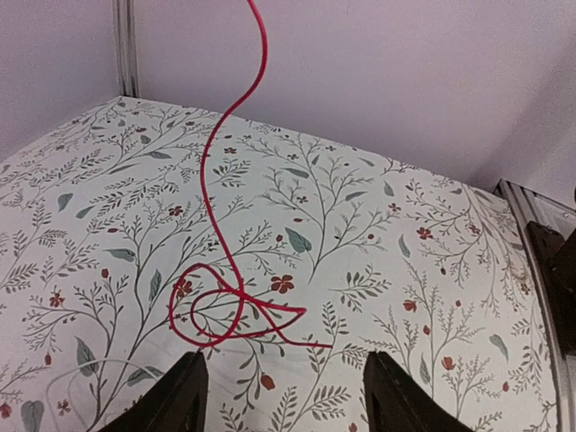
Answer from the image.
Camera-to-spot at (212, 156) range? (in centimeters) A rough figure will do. Approximately 36 centimeters
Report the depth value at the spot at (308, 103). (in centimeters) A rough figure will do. Approximately 47 centimeters
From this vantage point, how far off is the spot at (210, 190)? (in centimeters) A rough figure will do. Approximately 31 centimeters
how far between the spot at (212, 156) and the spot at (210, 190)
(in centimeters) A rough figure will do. Approximately 7 centimeters
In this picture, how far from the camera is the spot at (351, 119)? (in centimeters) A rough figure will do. Approximately 46 centimeters
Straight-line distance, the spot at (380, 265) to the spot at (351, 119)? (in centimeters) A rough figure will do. Approximately 28 centimeters
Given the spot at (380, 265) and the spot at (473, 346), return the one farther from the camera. The spot at (380, 265)
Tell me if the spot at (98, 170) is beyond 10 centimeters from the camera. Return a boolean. True
